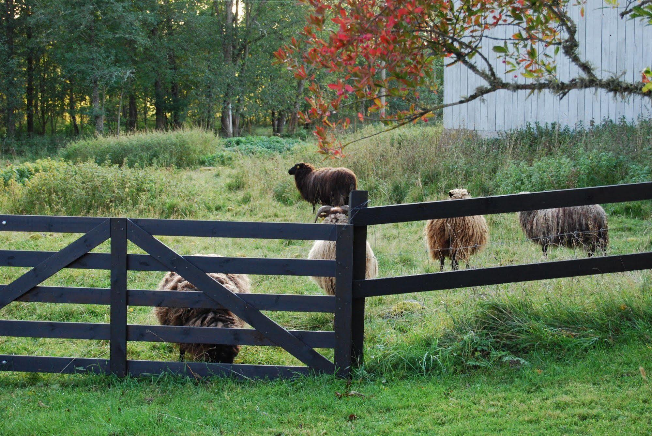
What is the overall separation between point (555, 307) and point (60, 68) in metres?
65.7

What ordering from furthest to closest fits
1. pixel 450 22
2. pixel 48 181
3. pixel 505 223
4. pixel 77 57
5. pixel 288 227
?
pixel 77 57 > pixel 48 181 > pixel 505 223 > pixel 288 227 > pixel 450 22

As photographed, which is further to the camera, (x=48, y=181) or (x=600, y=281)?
(x=48, y=181)

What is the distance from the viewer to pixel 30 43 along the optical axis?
64.9 m

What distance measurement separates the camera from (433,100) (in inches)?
1933

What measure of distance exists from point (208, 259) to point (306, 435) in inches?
95.8

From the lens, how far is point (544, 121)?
28.3 metres

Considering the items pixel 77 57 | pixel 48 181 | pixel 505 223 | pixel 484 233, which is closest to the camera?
pixel 484 233

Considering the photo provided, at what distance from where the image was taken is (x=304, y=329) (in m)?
12.7

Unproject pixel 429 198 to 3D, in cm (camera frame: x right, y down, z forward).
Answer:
(229, -43, 2450)

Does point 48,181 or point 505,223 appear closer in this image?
point 505,223

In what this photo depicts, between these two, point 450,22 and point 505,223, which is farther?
point 505,223

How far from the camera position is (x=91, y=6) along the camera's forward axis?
195 ft

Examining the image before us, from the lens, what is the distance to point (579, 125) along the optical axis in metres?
26.4

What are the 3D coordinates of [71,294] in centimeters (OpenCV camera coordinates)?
(-228, 69, 988)

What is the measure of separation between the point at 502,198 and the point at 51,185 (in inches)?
694

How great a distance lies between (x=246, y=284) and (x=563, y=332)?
3.75 m

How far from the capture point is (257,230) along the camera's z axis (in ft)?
31.4

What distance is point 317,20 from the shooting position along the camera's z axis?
587 cm

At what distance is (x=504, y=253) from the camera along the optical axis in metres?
14.3

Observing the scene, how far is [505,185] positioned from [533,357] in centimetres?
1409

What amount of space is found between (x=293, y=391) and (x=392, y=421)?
4.61 ft

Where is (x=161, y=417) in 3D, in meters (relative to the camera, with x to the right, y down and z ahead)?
(-1.22, 1.47, 8.17)
